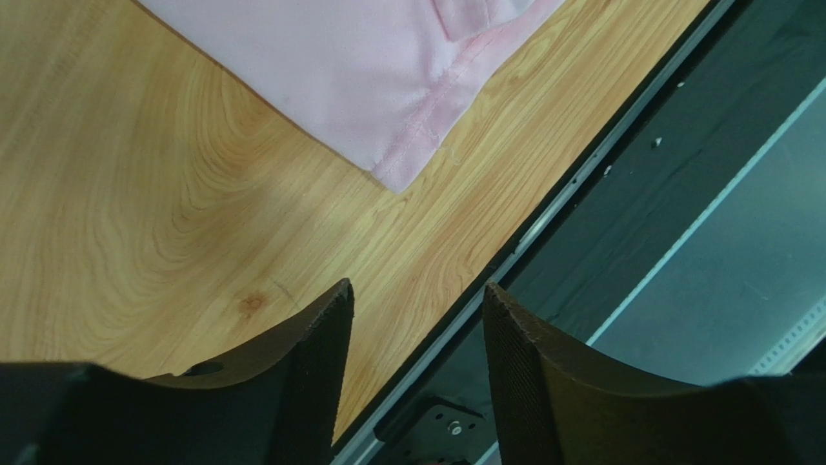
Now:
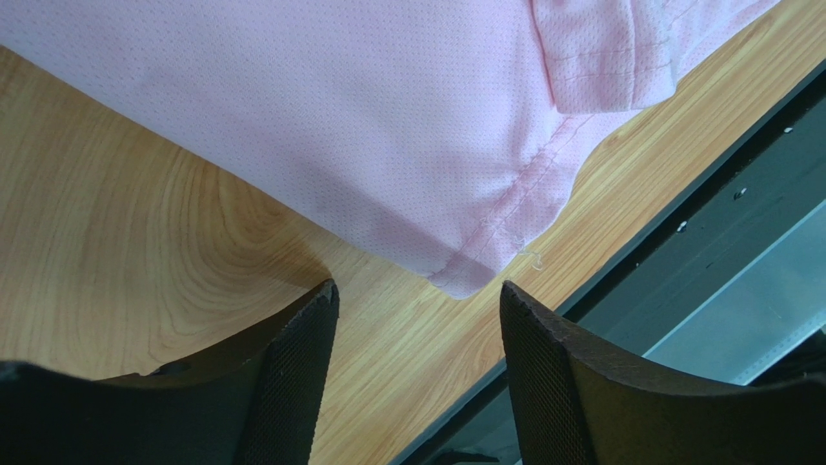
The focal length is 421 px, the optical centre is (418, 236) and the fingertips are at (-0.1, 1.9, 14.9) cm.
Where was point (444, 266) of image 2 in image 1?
[382, 158]
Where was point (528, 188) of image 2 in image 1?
[437, 97]
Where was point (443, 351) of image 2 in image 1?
[405, 269]
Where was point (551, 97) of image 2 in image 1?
[445, 32]
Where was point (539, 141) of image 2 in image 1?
[442, 65]
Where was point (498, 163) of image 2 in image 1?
[414, 80]
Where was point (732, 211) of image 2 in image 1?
[654, 159]
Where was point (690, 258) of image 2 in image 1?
[630, 203]
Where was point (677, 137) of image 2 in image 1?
[574, 82]
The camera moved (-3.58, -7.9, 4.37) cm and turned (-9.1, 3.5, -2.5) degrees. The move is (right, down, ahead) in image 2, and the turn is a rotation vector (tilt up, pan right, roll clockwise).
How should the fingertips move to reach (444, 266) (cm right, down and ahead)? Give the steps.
In image 1: (382, 158)
Lens distortion: small
With the camera's turn undone = (382, 158) rotated by (9.1, -3.5, 2.5) degrees = (359, 83)
Shift in y = 83 - 266 = -183 px
Pixels from centre = 83 - 236 = -153 px
Depth = (focal length * move down - pixels from centre * move ahead) / shift = (421 * (-7.9) - (-153) * 4.37) / (-183) = (-3325.9 - (-668.61)) / (-183) = -2657.29 / (-183) = 14.5 cm
Right of the camera = (x - centre x) * depth / focal length = (444 - 418) * 14.5 / 421 = 0.9 cm
Down from the camera = (y - centre y) * depth / focal length = (266 - 236) * 14.5 / 421 = 1.0 cm
From the fingertips = (right, down, depth) - fingertips = (0.9, 1.0, 14.5) - (-0.1, 1.9, 14.9) = (1.0, -0.9, -0.4) cm
Would closing now pinch that exact spot? yes
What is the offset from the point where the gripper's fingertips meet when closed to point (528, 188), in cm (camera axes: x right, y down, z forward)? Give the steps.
In image 1: (437, 97)
Lens distortion: small
With the camera's turn undone = (437, 97) rotated by (9.1, -3.5, 2.5) degrees = (420, 19)
Shift in y = 19 - 188 = -169 px
Pixels from centre = 19 - 236 = -217 px
Depth = (focal length * move down - pixels from centre * move ahead) / shift = (421 * (-7.9) - (-217) * 4.37) / (-169) = (-3325.9 - (-948.29)) / (-169) = -2377.61 / (-169) = 14.1 cm
Right of the camera = (x - centre x) * depth / focal length = (528 - 418) * 14.1 / 421 = 3.7 cm
Down from the camera = (y - centre y) * depth / focal length = (188 - 236) * 14.1 / 421 = -1.6 cm
From the fingertips = (right, down, depth) - fingertips = (3.7, -1.6, 14.1) - (-0.1, 1.9, 14.9) = (3.8, -3.5, -0.8) cm
Would closing now pinch that exact spot? no
